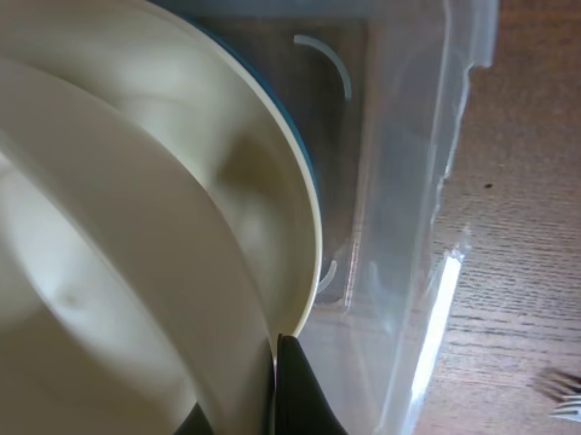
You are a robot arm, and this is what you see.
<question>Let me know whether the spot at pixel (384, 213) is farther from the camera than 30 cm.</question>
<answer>nope</answer>
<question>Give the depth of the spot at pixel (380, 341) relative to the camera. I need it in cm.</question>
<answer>Roughly 25.3 cm from the viewpoint.</answer>
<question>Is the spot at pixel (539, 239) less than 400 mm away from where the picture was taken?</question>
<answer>yep</answer>
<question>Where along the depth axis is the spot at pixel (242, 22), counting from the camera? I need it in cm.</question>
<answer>18.5 cm, roughly.</answer>
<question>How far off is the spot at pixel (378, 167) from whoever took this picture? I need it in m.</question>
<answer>Depth: 0.210 m.</answer>
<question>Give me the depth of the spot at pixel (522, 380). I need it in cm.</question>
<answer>About 25.9 cm.</answer>
